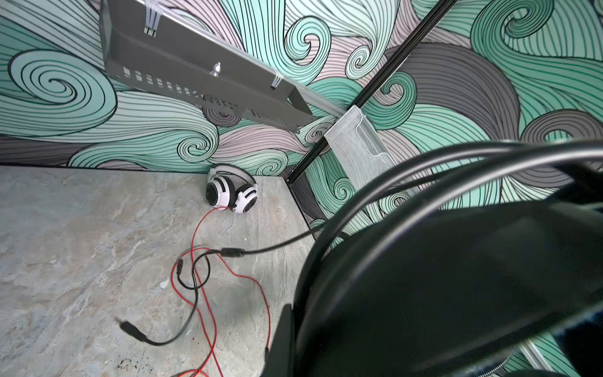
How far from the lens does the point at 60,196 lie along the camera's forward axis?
0.46 meters

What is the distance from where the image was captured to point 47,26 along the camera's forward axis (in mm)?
335

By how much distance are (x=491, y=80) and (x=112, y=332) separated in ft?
3.40

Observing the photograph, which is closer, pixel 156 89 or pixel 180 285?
pixel 156 89

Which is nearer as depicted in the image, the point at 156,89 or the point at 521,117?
the point at 156,89

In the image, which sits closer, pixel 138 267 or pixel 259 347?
pixel 138 267

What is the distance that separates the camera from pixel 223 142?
701 mm

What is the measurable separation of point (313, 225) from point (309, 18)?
721 millimetres

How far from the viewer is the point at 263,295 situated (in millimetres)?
611

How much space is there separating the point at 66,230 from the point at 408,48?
101.5 cm

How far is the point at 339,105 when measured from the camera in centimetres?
79.5

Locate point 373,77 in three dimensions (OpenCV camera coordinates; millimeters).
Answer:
(277, -395, 764)

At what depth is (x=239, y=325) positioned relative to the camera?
0.53 metres

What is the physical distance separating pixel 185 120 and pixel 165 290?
1.319ft

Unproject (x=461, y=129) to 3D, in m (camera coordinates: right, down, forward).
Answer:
(0.485, -0.176, 0.621)

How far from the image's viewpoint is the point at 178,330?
451 millimetres

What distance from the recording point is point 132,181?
0.57m

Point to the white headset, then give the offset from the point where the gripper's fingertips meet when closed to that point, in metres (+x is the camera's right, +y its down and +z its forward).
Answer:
(225, 194), offset (-0.211, -0.049, 0.529)
